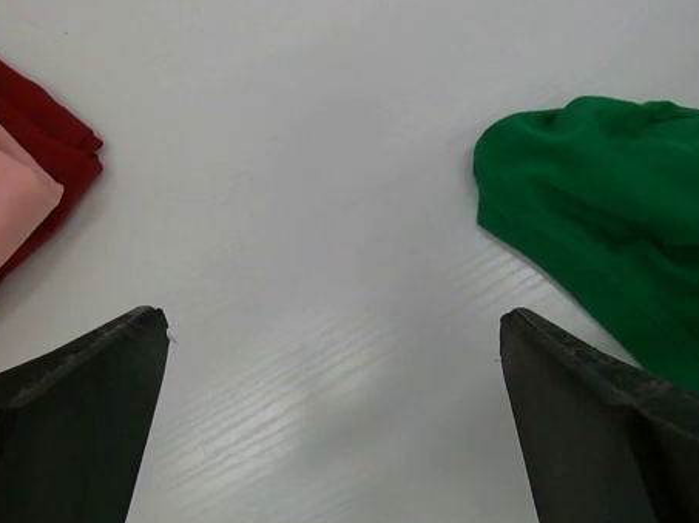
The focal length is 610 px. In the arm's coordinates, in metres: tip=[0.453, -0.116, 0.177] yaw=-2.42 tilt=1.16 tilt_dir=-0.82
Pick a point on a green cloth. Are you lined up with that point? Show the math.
Green cloth: pixel (688, 226)
Going straight down, the gripper lands at: (366, 367)
Error right in the picture ≈ 0.147 m
Error up in the picture ≈ 0.057 m
Picture right, in the arm's axes = (cos(yaw), sin(yaw)) = (cos(-2.42), sin(-2.42)) = (-0.751, -0.661)
Picture up, in the arm's axes = (-sin(yaw), cos(yaw)) = (0.661, -0.751)
Move = error right × picture right + error up × picture up = 0.147 × (-0.751, -0.661) + 0.057 × (0.661, -0.751) = (-0.073, -0.140) m
Target = tip + move = (0.453, -0.116) + (-0.073, -0.140) = (0.380, -0.256) m
Length of the move = √((-0.073)² + (-0.140)²) = 0.158 m
Lined up (within 0.02 m)? 0.158 ≥ 0.02, so no
